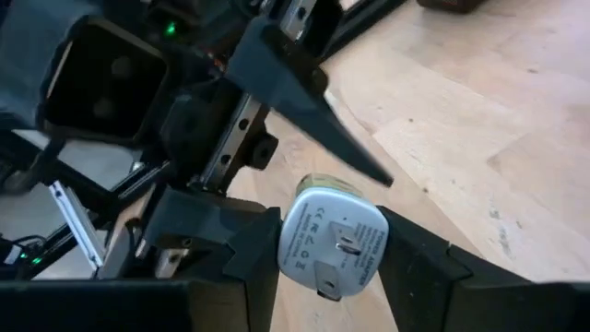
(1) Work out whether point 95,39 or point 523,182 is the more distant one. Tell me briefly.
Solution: When point 95,39 and point 523,182 are compared by camera distance, the farther is point 523,182.
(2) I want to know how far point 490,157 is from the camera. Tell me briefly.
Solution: The z-distance from the camera to point 490,157 is 21.4 centimetres.
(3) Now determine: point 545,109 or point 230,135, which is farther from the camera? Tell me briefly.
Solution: Of point 545,109 and point 230,135, the one with the larger depth is point 545,109.
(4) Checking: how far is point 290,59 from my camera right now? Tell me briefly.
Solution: The estimated depth of point 290,59 from the camera is 12.4 centimetres.
